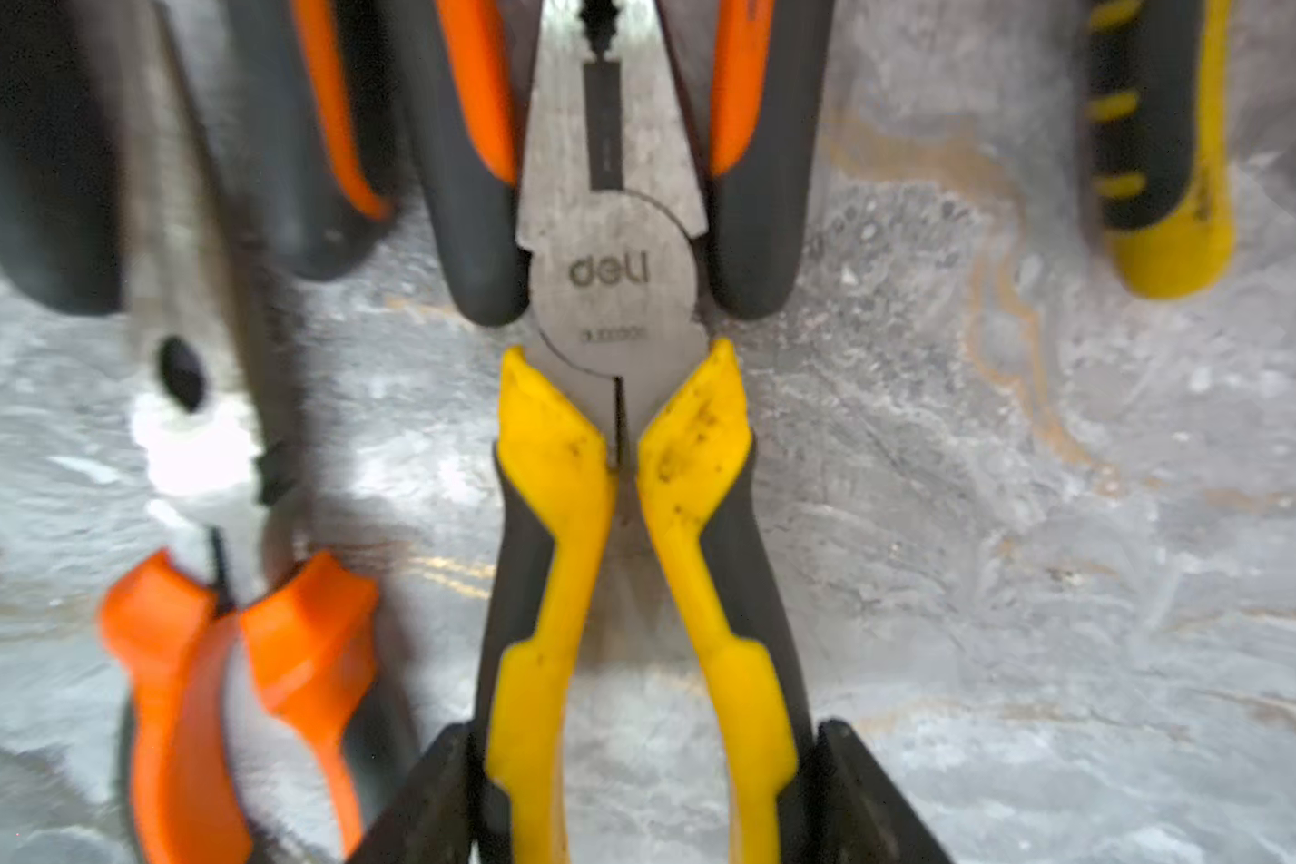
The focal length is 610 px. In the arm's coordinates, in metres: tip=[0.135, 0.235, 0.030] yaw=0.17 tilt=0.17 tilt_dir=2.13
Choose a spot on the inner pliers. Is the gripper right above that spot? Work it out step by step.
Inner pliers: at (227, 584)
Spot straight below the gripper: (663, 660)
Gap right in the image ≈ -0.071 m
Gap up in the image ≈ 0.021 m
Image right, in the arm's axes = (cos(yaw), sin(yaw)) = (cos(0.17), sin(0.17)) = (0.986, 0.169)
Image up, in the arm's axes = (-sin(yaw), cos(yaw)) = (-0.169, 0.986)
Move = gap right · image right + gap up · image up = -0.071 · (0.986, 0.169) + 0.021 · (-0.169, 0.986) = (-0.074, 0.009) m
New position = tip + move = (0.135, 0.235) + (-0.074, 0.009) = (0.061, 0.244) m
Distance to move = √((-0.074)² + 0.009²) = 0.075 m
Lined up (within 0.02 m)? 0.075 ≥ 0.02, so no
